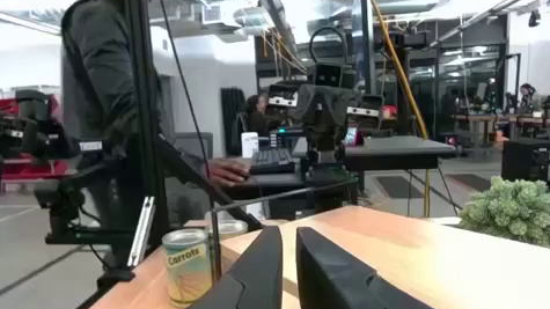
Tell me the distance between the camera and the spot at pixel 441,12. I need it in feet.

Approx. 17.7 ft

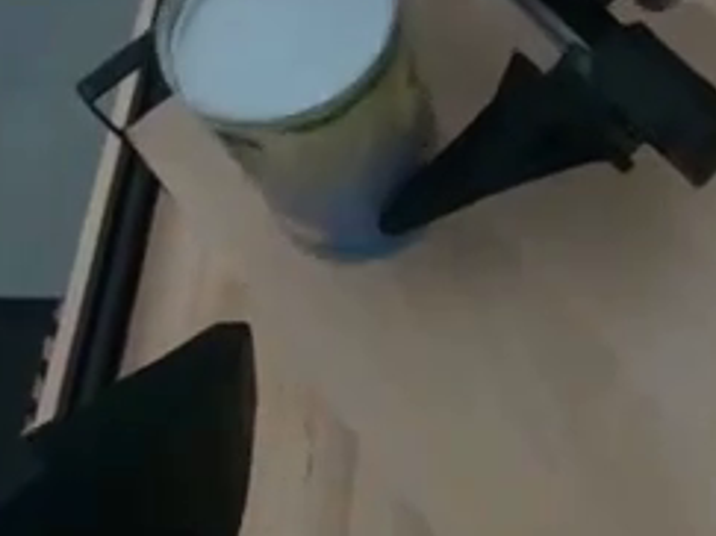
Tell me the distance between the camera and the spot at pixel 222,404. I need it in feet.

Approx. 0.3 ft

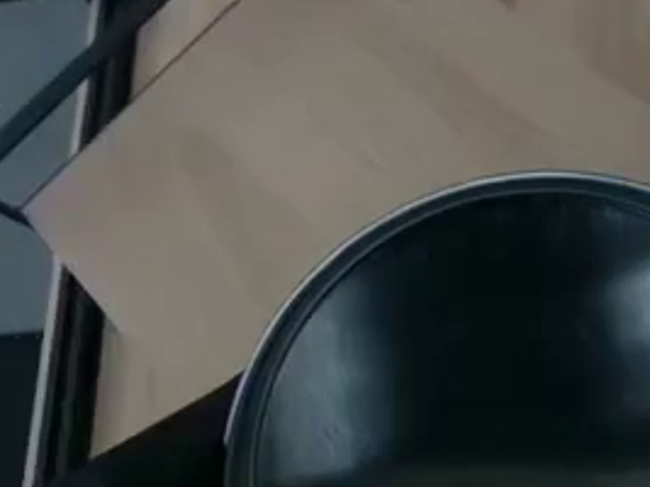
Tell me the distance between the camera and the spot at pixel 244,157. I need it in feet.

Approx. 1.1 ft

